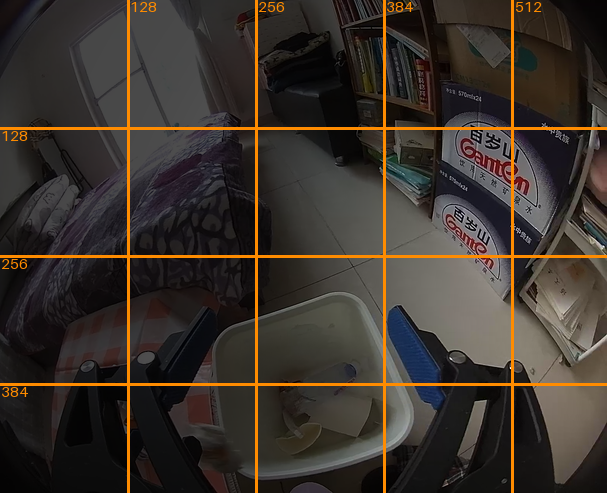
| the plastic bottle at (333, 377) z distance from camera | 17 in |
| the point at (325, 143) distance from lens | 42 in |
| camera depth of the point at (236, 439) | 8 in |
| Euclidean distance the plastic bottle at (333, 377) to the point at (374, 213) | 23 in |
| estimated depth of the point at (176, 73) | 61 in |
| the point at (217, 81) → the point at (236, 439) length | 94 in |
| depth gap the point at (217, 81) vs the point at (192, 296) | 46 in |
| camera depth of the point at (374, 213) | 32 in |
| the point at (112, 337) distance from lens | 13 in |
